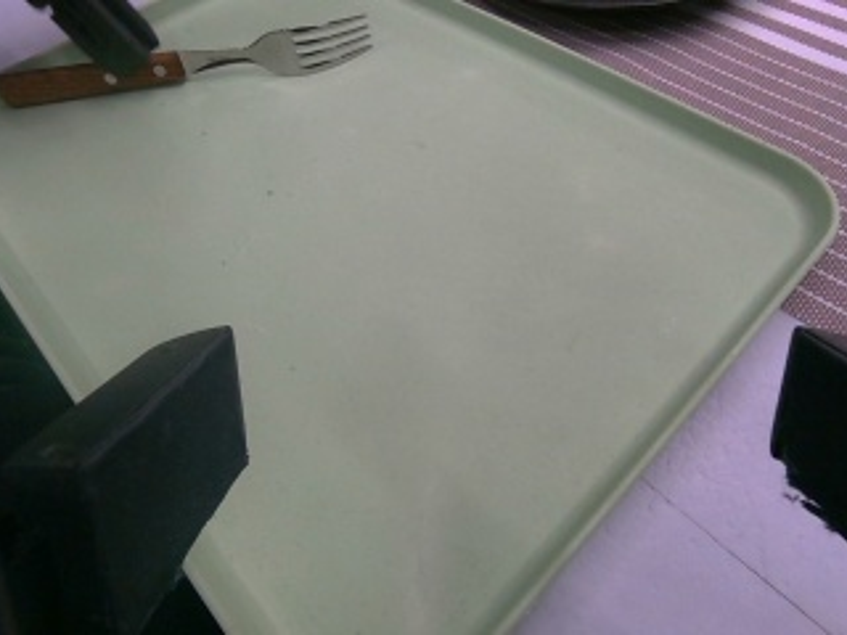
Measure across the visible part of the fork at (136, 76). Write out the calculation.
True size: about 19.8 cm
Opposite edges: (3, 98), (367, 39)
Size in pixels = sqrt((367 - 3)^2 + (98 - 39)^2) = 369 px
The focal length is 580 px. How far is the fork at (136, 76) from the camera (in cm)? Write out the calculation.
Distance from the camera = focal length * true size / size in pixels = 580 * 19.8 / 369 = 31.1 cm
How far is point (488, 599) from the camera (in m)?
0.165
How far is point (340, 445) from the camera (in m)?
0.193
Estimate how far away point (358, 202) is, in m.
0.256
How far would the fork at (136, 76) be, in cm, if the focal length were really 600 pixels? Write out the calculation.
Distance from the camera = focal length * true size / size in pixels = 600 * 19.8 / 369 = 32.2 cm
